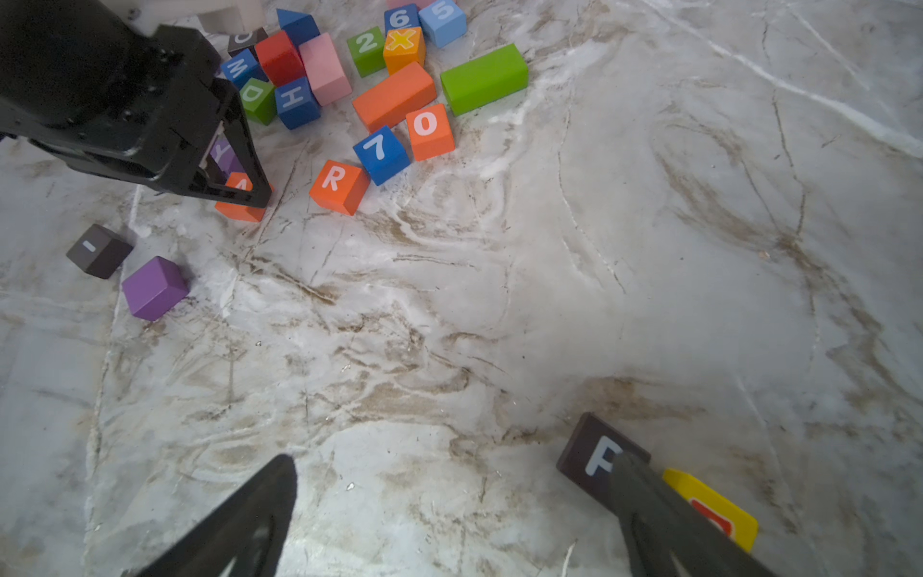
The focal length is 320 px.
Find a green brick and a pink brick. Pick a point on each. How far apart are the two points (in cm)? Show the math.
Green brick: at (492, 77), depth ~ 23.3 cm
Pink brick: at (328, 81), depth ~ 26.0 cm
Gap across the image ~ 12.9 cm
Depth gap = 26.0 - 23.3 = 2.7 cm
Total distance = sqrt(gap across the image**2 + depth gap**2) = sqrt(12.9**2 + 2.7**2) = 13.2 cm
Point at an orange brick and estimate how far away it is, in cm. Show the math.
Position in the image: (428, 123)
Edges: (410, 137), (450, 126)
Size in pixels = sqrt((450 - 410)**2 + (137 - 126)**2) = 41 px
True size ~ 2.9 cm
Depth = focal length * true size / size in pixels = 320 * 2.9 / 41 = 22.6 cm
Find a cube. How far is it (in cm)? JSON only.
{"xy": [97, 253], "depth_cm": 23.8}
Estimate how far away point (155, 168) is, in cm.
14.5
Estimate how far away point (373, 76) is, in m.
0.276
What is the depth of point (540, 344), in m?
0.181
